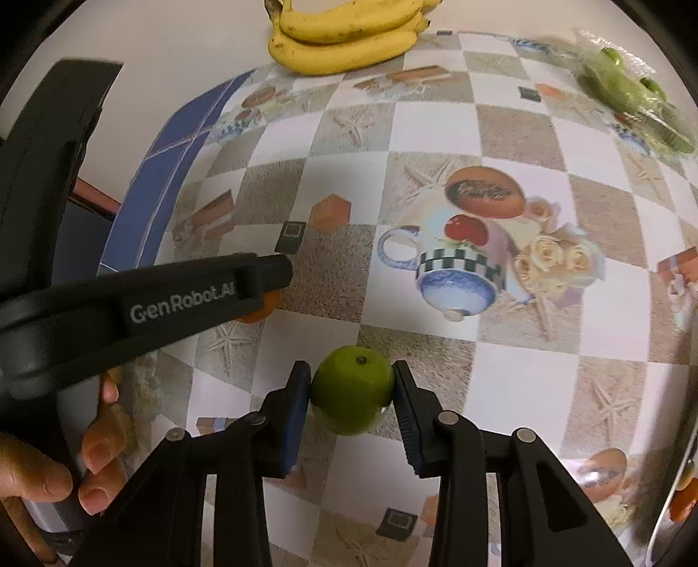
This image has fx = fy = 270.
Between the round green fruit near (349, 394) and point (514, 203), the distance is 14.5 cm.
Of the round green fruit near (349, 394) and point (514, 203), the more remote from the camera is point (514, 203).
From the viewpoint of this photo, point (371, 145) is 17.7 cm away.
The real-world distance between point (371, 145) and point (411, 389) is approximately 17.1 cm.
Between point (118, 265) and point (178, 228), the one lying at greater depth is point (118, 265).
